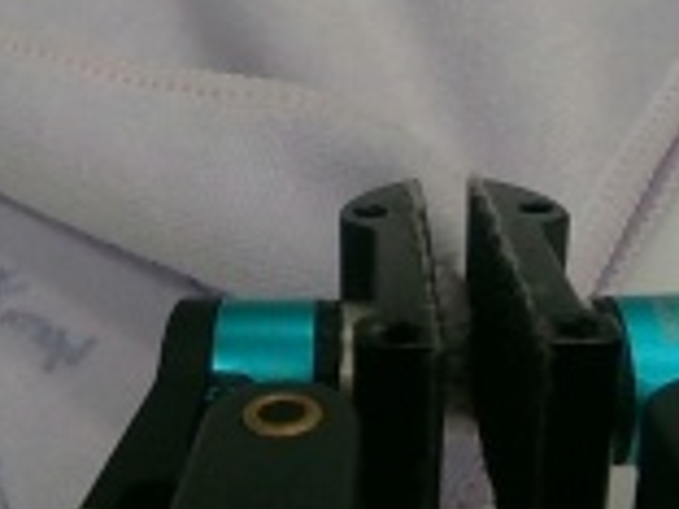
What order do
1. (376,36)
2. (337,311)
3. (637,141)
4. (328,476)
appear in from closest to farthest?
(328,476) → (337,311) → (637,141) → (376,36)

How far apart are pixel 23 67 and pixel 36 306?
0.045m

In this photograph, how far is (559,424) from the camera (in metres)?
0.078

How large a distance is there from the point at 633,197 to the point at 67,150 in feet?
0.304

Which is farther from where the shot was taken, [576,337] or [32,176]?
[32,176]

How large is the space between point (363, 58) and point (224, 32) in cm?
3.0

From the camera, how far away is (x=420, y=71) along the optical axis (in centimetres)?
16.7

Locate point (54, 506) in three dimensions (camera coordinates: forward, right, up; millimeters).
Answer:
(122, -36, -32)

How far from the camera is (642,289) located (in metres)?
0.134

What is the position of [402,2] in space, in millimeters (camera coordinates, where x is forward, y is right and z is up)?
(177, 12, 48)

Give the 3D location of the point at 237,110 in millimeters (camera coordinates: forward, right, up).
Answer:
(153, -17, 23)

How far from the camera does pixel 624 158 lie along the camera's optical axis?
147mm

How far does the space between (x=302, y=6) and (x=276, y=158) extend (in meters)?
0.046

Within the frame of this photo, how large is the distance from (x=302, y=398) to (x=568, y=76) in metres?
0.105

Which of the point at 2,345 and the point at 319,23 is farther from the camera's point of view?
the point at 319,23

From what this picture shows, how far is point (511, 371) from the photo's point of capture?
0.282ft

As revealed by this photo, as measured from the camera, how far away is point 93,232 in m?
0.160

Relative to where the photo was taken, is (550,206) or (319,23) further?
(319,23)

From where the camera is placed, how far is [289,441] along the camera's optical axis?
6.9 centimetres

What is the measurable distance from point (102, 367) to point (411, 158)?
0.056 m

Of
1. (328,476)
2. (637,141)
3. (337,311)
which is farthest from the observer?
(637,141)

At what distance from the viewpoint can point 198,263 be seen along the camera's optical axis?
146 mm

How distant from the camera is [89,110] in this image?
16.2 centimetres
